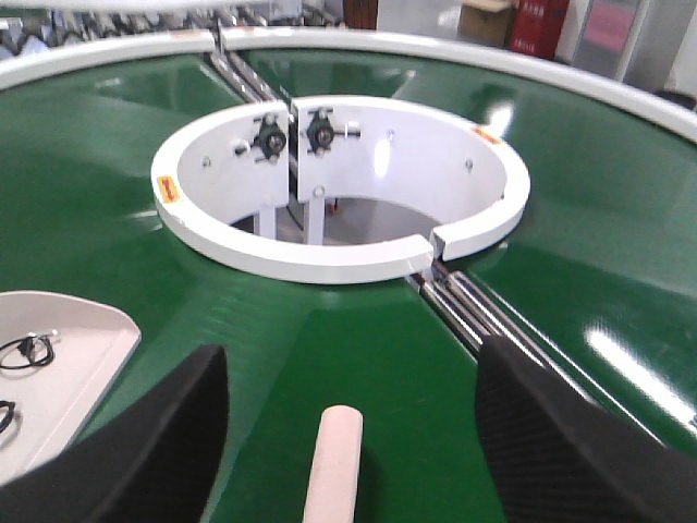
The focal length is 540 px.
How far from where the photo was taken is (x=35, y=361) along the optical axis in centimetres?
57.0

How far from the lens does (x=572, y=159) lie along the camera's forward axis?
1.084m

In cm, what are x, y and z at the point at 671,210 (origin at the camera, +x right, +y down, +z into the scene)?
(55.7, -5.5, 93.6)

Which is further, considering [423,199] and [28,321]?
[423,199]

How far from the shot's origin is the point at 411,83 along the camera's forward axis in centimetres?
140.5

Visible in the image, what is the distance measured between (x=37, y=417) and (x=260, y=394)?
0.211m

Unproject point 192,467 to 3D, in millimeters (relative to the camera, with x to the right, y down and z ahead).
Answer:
(-29, 42, 102)

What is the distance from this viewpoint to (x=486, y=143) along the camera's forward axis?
40.29 inches

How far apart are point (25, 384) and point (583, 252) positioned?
0.742 meters

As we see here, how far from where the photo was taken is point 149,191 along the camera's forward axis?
87.0 cm

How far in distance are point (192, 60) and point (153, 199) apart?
70.7 centimetres

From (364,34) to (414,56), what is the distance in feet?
0.552

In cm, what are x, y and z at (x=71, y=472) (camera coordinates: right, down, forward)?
(-3.9, 3.3, 7.6)

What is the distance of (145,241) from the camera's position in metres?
0.759

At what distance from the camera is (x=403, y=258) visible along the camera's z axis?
2.325 ft

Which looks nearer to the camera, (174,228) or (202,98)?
(174,228)

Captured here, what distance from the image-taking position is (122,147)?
0.987 m

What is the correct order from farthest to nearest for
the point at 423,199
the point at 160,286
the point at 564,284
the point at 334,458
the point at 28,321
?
the point at 423,199
the point at 564,284
the point at 160,286
the point at 28,321
the point at 334,458

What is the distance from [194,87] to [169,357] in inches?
33.35

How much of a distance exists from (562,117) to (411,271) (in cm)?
76.1

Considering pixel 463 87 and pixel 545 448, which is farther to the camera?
pixel 463 87

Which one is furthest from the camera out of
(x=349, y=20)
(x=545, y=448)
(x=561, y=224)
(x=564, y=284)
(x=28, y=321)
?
(x=349, y=20)

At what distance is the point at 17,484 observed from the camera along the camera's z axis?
0.074 meters
